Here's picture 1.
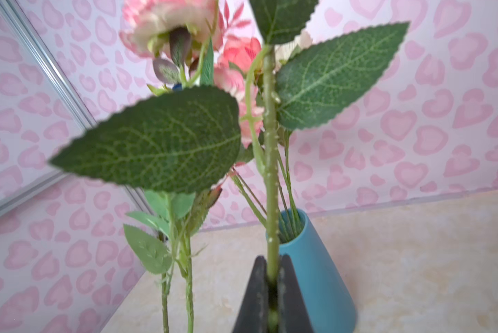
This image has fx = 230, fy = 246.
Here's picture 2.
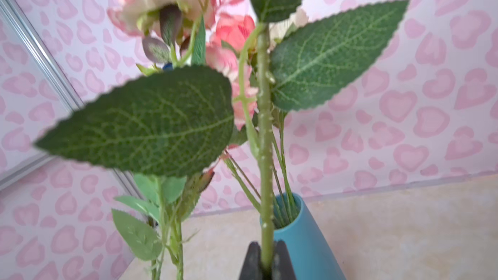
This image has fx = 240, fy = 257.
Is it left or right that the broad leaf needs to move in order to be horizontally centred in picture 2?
right
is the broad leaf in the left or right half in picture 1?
left
